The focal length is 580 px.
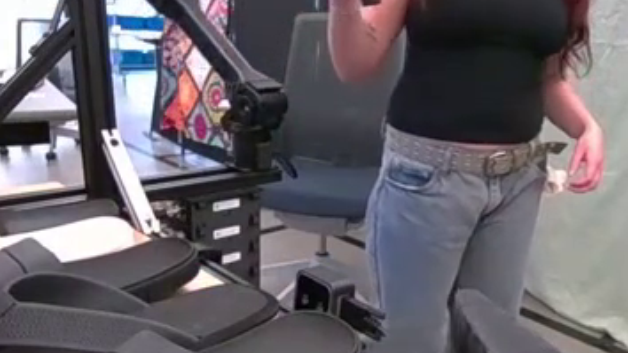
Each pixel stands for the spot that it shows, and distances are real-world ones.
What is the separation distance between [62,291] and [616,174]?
2.093 meters

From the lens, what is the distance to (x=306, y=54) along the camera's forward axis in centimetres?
235.5

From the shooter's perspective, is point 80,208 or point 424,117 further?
point 424,117

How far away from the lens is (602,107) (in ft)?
6.796

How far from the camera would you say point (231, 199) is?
0.940 metres

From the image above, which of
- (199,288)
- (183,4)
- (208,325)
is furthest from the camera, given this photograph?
(183,4)

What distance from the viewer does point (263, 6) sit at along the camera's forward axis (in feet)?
12.727

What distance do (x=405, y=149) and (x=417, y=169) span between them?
0.042 meters

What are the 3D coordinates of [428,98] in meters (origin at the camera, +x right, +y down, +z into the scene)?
(0.199, -0.134, 0.981)

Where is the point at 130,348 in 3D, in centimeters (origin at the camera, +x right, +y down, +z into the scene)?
(-9.4, 9.0, 31.0)

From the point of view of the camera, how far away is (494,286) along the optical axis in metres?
1.074

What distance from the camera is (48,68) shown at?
2.457ft

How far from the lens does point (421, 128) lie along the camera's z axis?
3.253 ft

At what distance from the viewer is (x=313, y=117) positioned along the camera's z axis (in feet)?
7.764

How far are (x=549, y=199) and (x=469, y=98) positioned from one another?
5.070 ft

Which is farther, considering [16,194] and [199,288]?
[16,194]

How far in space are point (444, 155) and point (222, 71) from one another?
0.386 m

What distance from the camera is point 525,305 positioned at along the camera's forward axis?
7.848 ft

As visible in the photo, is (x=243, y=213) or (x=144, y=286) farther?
(x=243, y=213)

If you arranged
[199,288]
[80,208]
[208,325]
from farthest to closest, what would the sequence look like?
[80,208], [199,288], [208,325]

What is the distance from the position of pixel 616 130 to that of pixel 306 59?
1.238 meters

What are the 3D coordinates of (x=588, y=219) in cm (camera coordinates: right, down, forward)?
(109.6, 16.8, 216.7)

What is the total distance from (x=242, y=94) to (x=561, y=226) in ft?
5.897
